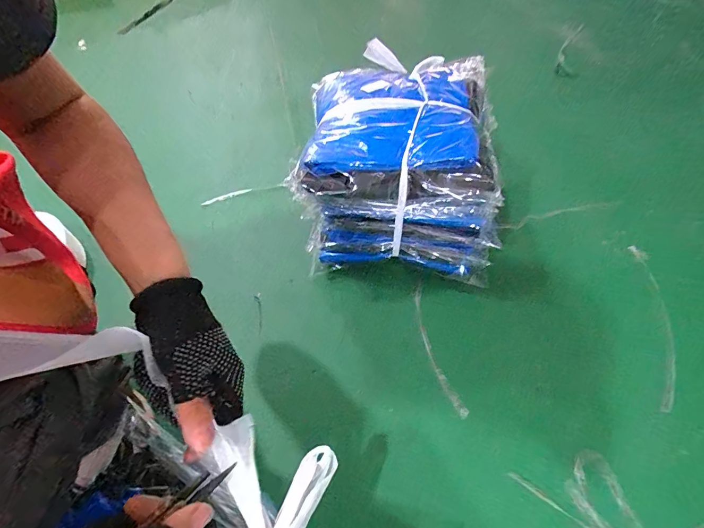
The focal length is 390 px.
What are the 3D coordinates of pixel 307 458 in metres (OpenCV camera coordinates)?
(-0.038, 0.168, 0.334)

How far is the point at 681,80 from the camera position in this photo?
1.854 ft

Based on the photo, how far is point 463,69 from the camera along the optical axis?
65.6 cm

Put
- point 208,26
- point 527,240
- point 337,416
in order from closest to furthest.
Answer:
1. point 337,416
2. point 527,240
3. point 208,26

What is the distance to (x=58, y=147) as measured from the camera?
1.053 ft

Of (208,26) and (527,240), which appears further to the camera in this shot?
(208,26)

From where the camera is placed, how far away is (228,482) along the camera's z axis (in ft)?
0.93

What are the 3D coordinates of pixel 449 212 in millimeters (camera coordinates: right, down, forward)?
(132, -69, 523)

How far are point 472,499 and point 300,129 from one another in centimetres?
81.8

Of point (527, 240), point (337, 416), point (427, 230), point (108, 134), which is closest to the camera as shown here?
point (108, 134)

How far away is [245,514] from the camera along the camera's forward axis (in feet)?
0.94

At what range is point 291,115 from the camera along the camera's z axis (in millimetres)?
978

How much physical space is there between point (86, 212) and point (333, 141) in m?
0.31

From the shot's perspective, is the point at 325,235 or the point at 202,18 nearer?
the point at 325,235

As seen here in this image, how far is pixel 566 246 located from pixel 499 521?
42.6 cm

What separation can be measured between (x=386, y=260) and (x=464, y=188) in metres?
0.17

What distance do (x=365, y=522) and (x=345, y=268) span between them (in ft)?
1.11

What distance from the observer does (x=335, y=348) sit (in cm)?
55.7

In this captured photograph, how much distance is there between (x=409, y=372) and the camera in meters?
0.53

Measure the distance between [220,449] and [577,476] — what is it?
0.38 m

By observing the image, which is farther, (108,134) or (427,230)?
(427,230)

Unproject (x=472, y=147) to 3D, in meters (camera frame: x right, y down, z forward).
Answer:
(0.157, -0.152, 0.507)

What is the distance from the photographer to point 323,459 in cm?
33.7
